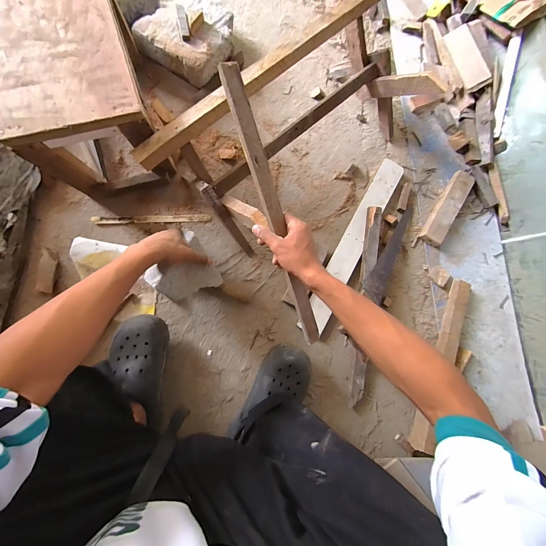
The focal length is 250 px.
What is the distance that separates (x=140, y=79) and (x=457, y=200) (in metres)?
0.87

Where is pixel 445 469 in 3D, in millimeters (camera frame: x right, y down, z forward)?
(156, 178, 225)

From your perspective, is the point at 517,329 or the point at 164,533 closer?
the point at 164,533

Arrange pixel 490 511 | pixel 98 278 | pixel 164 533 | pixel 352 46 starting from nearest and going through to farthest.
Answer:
pixel 490 511, pixel 164 533, pixel 98 278, pixel 352 46

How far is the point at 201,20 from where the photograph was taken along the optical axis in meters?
0.60

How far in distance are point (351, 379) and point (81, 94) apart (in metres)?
0.78

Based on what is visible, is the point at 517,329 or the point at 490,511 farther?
the point at 517,329

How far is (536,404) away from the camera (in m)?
0.66

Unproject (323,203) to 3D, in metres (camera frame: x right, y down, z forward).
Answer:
(0.135, -0.185, 0.660)

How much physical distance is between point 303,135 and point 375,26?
41.9 cm

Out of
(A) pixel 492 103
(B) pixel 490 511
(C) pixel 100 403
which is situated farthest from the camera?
(A) pixel 492 103

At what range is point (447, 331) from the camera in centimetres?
62.1

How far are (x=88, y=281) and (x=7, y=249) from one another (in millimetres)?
436

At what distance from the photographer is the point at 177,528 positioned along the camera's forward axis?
23.2 centimetres

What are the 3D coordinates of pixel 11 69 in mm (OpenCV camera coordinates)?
(-428, -333, 406)

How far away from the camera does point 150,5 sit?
24.47 inches

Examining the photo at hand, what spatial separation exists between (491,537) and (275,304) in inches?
18.96

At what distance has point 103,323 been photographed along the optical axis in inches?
12.55

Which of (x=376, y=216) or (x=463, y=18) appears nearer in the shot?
(x=376, y=216)

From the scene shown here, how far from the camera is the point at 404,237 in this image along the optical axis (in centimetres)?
67.3

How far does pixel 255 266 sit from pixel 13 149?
1.571 feet

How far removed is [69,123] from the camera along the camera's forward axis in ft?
1.33

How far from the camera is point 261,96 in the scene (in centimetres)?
66.6
